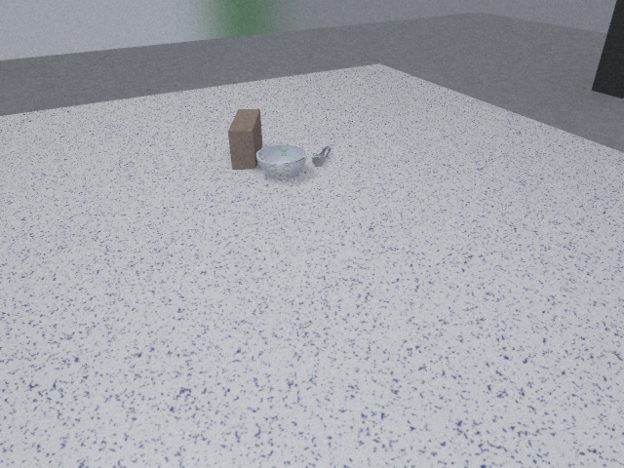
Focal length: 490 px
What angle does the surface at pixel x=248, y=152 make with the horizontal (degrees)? 90 degrees
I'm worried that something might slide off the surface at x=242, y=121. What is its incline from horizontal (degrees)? 0 degrees
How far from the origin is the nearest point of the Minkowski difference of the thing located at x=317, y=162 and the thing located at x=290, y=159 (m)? 0.013 m
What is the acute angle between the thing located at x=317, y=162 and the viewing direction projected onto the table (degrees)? 20 degrees
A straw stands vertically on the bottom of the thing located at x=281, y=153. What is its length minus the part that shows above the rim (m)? 0.017 m
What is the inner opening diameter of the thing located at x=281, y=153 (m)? 0.051 m
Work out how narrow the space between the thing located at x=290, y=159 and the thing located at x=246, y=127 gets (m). 0.005 m
